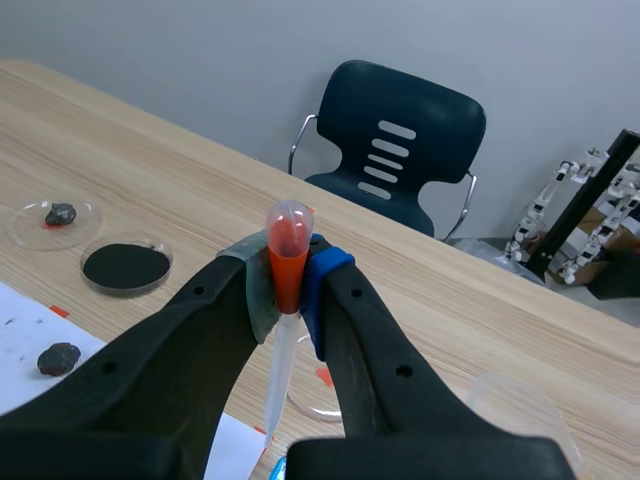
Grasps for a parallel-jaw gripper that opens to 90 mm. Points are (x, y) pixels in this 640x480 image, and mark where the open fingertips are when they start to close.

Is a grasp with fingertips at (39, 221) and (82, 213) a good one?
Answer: Yes

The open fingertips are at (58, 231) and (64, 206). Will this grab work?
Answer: Yes

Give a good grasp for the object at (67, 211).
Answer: [[42, 209], [84, 226]]

